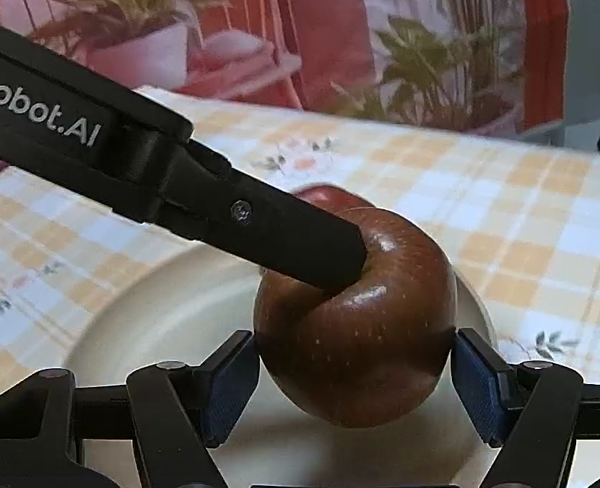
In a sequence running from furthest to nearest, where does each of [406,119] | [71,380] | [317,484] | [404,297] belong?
[406,119], [317,484], [404,297], [71,380]

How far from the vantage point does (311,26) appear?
2.405ft

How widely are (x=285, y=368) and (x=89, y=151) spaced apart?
0.071m

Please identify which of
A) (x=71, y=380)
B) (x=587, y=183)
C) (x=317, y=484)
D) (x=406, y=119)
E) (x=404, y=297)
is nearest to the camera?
(x=71, y=380)

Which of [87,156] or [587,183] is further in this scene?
[587,183]

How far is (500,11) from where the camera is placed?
78.3 centimetres

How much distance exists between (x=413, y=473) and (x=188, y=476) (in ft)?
0.466

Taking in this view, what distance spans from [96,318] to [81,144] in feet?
0.668

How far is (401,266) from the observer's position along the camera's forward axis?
127 mm

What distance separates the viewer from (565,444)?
0.066 meters

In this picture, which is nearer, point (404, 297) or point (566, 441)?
point (566, 441)

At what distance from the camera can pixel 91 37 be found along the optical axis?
64.3 cm

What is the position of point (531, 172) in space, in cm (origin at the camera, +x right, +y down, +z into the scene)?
(15.3, -4.7, 33.2)

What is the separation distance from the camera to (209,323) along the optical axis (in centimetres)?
27.7

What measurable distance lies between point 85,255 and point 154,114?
12.26 inches

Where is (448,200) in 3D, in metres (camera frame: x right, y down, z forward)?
(0.093, -0.027, 0.327)

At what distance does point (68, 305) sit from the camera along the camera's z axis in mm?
326

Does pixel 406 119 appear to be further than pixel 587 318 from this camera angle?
Yes

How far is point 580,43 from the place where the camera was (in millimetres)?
1194

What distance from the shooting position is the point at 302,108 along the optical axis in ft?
2.621

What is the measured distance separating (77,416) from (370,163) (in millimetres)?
324

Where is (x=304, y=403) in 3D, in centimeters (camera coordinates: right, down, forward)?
(0.1, 4.0, 13.3)

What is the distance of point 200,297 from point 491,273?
0.154 metres
